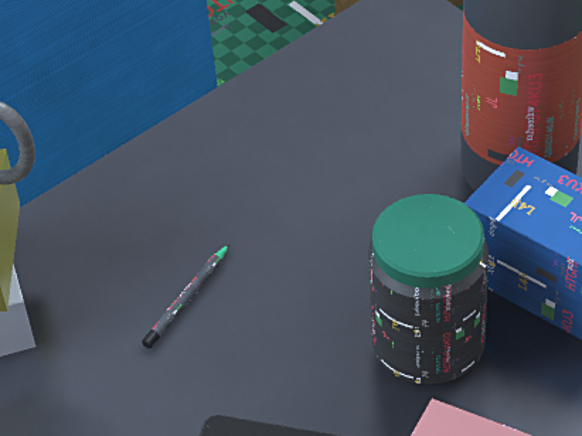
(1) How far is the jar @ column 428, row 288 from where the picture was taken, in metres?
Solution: 1.13
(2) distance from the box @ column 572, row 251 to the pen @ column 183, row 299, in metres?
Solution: 0.28
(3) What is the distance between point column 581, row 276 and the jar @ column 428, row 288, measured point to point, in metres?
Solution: 0.12
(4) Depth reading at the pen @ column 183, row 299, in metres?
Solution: 1.26
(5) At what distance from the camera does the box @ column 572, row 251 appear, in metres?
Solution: 1.18
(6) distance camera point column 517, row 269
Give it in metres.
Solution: 1.22
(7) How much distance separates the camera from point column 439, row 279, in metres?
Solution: 1.13
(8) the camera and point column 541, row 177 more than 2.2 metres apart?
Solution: No.
